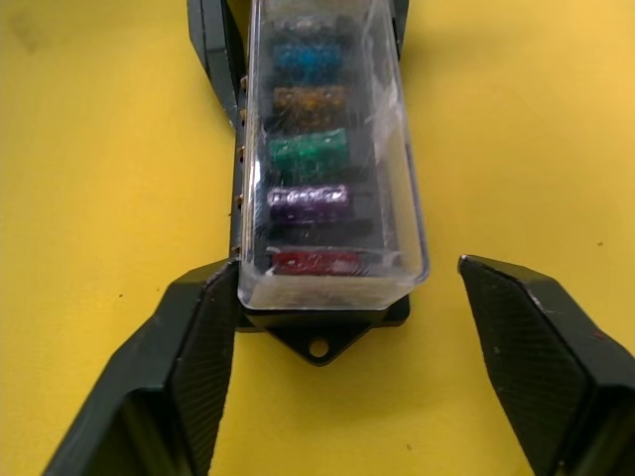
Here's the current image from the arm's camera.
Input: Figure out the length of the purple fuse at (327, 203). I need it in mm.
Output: 19 mm.
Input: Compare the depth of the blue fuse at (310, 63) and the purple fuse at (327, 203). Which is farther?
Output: The blue fuse.
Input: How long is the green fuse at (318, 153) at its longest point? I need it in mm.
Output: 19 mm.
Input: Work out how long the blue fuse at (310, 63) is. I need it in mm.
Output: 19 mm.
